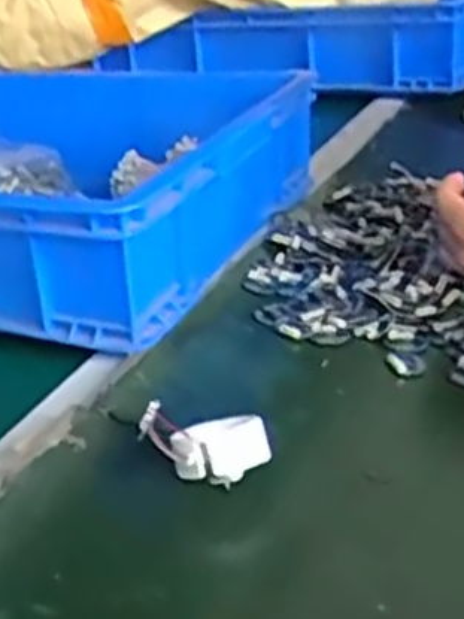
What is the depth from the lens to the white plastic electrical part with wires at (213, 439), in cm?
59.5
